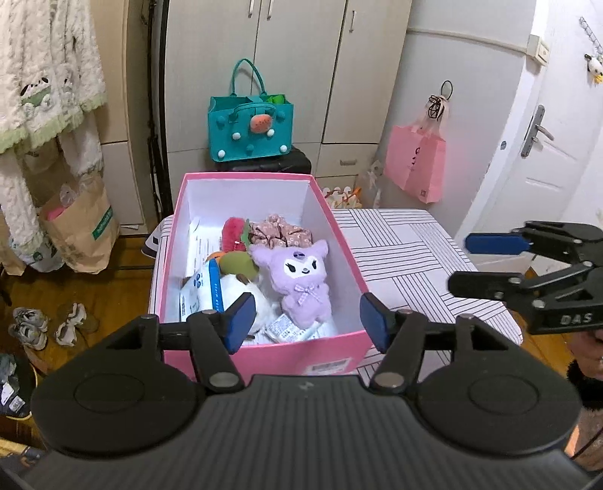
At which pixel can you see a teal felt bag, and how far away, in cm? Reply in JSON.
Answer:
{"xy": [251, 128], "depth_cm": 88.9}

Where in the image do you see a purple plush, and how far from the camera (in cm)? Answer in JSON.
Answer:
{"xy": [302, 275], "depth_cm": 33.3}

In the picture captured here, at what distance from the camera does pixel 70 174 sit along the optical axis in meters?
0.865

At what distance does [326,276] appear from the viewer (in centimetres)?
36.2

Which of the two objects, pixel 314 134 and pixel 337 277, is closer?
pixel 337 277

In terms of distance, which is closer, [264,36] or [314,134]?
[264,36]

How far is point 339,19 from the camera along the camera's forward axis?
0.915 metres

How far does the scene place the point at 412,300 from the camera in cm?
42.3

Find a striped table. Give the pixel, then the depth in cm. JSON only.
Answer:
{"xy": [407, 264], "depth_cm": 49.2}

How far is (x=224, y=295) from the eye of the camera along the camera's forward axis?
11.39 inches

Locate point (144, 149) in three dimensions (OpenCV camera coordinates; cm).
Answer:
(-76.9, -40.0, 116.3)

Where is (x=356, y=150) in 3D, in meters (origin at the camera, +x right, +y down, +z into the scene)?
(0.270, -0.424, 1.399)

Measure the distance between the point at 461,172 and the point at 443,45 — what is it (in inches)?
22.48

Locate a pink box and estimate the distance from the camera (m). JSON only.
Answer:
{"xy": [302, 358], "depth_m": 0.242}

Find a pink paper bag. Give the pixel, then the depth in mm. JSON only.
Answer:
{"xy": [415, 166], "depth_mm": 1100}

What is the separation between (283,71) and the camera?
994 mm

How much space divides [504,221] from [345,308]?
1119mm

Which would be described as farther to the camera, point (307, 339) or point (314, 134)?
point (314, 134)

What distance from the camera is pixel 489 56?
700 mm

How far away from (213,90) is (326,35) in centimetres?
50.8

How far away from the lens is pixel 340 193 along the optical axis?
4.933ft

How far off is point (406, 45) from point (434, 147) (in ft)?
2.019
